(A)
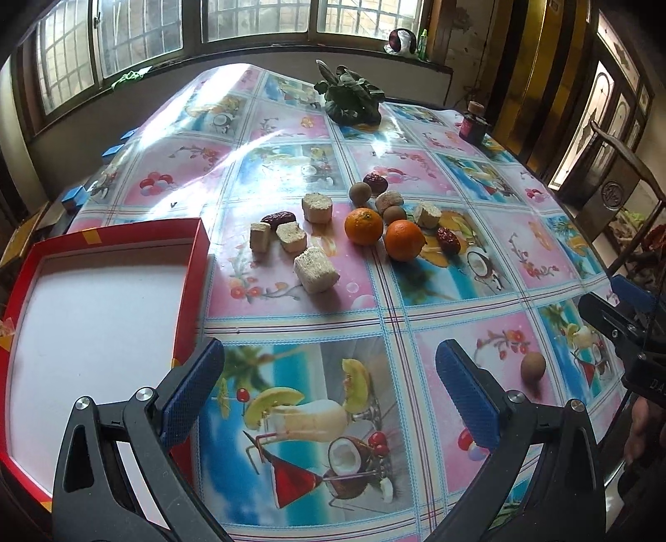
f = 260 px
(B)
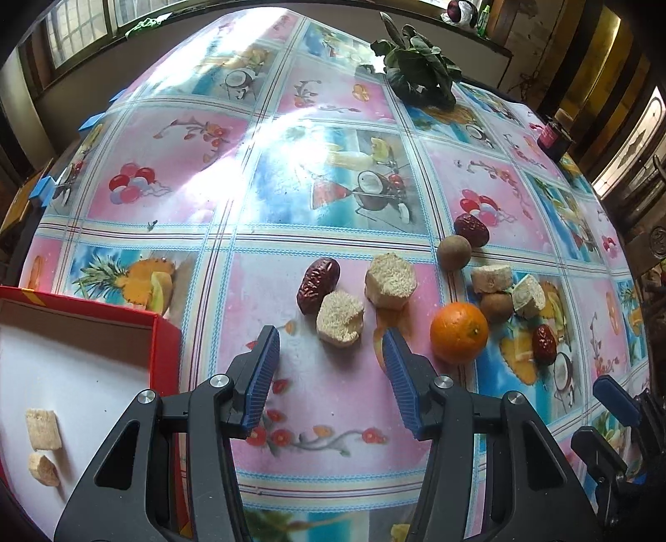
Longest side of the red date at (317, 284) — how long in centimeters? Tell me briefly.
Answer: Around 3 centimetres long.
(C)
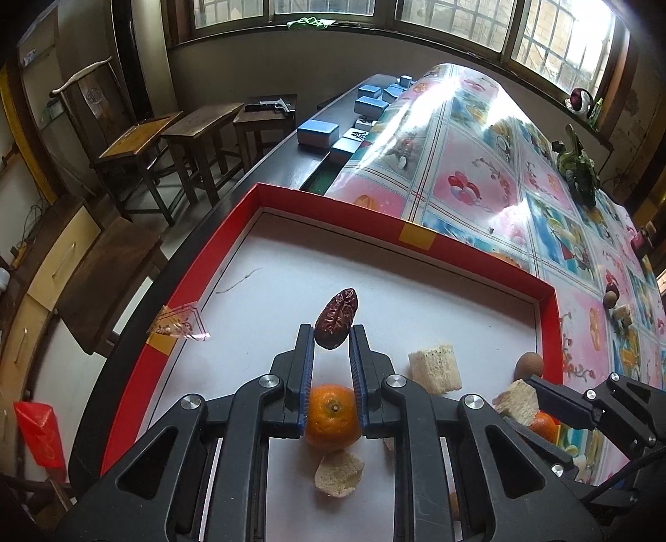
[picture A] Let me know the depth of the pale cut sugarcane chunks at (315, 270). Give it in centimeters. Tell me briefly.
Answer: About 18 centimetres from the camera.
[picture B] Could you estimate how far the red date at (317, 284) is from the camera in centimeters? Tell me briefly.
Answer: Approximately 13 centimetres.
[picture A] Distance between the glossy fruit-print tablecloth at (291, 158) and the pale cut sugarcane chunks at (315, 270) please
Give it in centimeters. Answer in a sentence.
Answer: I get 21 centimetres.
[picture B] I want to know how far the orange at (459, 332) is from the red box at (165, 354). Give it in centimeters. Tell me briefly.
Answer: Roughly 14 centimetres.
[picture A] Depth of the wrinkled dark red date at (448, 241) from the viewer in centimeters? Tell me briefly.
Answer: Maybe 22 centimetres.
